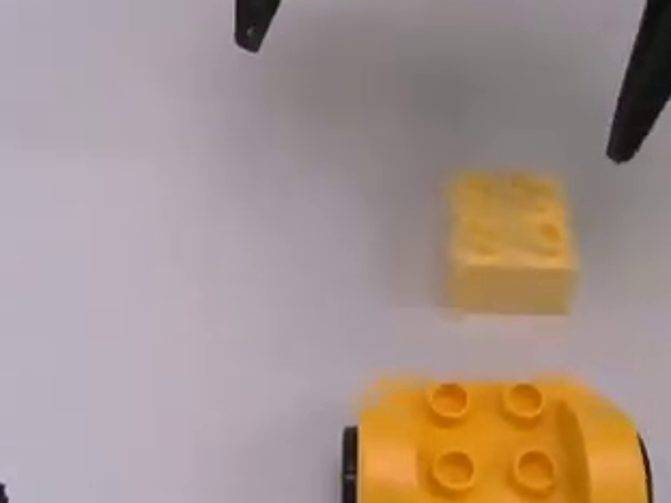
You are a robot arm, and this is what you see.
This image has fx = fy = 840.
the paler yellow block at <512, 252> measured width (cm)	3
